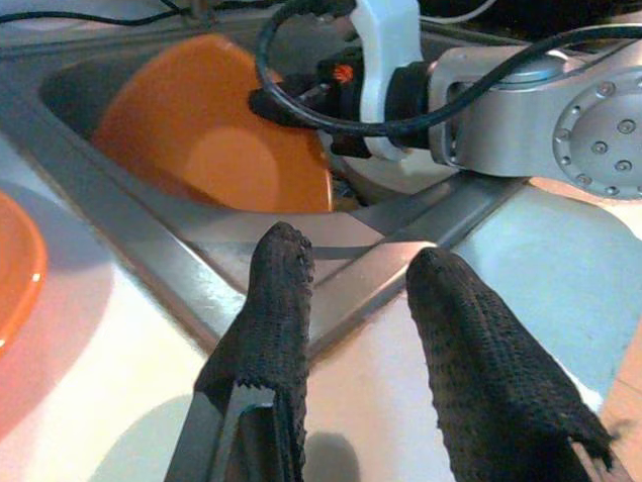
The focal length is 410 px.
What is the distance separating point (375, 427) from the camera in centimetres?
12.0

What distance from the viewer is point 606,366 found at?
144mm

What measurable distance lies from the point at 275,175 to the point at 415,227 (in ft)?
0.431

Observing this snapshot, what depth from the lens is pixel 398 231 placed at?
0.187 meters

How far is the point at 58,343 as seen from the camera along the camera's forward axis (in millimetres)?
136

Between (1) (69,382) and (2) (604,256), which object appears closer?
(1) (69,382)

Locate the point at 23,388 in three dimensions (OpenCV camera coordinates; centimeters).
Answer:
(-9.0, 4.5, 12.4)

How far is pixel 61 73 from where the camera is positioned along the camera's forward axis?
0.344 meters

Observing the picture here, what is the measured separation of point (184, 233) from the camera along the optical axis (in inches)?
6.84

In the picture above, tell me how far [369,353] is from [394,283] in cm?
3.2

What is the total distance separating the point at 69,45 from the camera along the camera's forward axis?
37.6 centimetres

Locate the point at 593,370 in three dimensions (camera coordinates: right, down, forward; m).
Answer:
(0.096, 0.045, 0.142)

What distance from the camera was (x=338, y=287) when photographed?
15.4 cm

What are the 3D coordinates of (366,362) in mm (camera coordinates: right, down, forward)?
(15, 41, 137)

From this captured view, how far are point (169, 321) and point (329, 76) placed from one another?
0.161m

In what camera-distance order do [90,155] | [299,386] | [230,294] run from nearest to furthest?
[299,386] < [230,294] < [90,155]

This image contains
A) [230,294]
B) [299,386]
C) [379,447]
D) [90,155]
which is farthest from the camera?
[90,155]

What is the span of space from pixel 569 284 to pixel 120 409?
0.588ft

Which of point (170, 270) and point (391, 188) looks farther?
point (391, 188)

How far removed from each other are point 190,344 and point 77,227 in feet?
0.284

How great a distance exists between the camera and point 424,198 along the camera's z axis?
210 mm

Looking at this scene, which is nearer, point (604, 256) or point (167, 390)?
point (167, 390)

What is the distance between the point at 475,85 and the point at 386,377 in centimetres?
14.0
